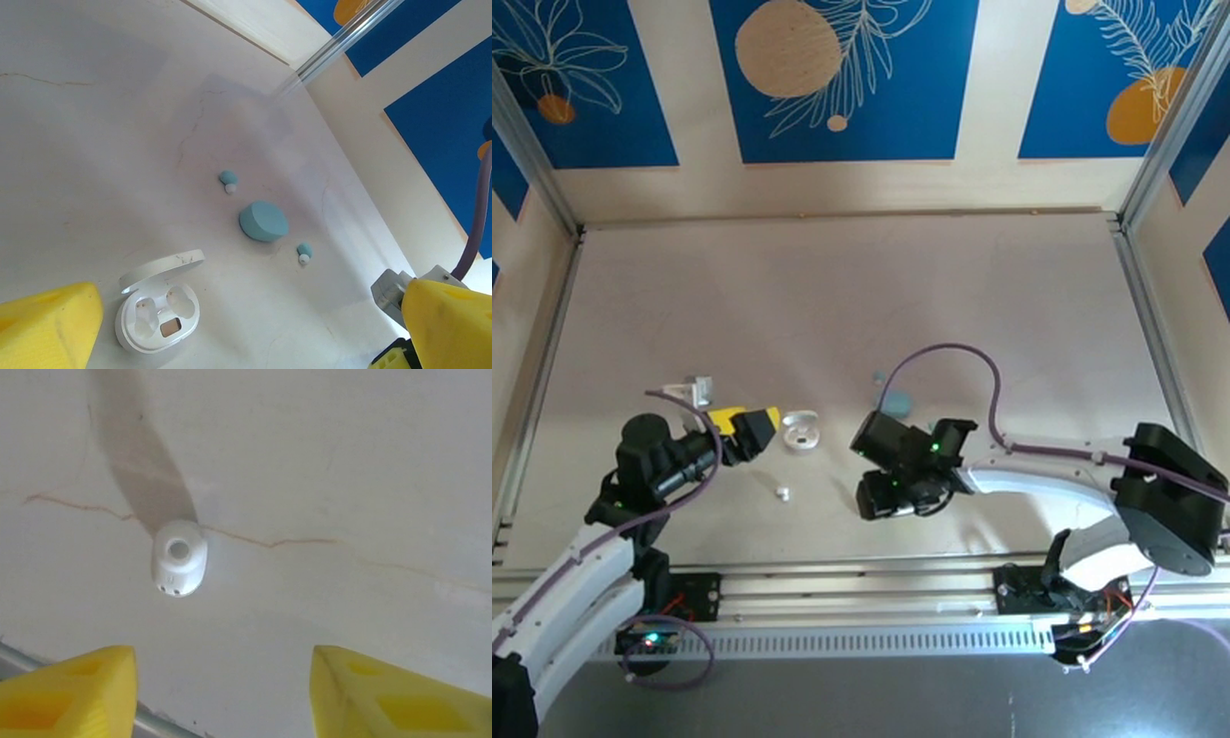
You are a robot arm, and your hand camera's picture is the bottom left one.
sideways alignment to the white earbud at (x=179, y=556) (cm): left by 1.2
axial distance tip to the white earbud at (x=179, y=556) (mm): 33
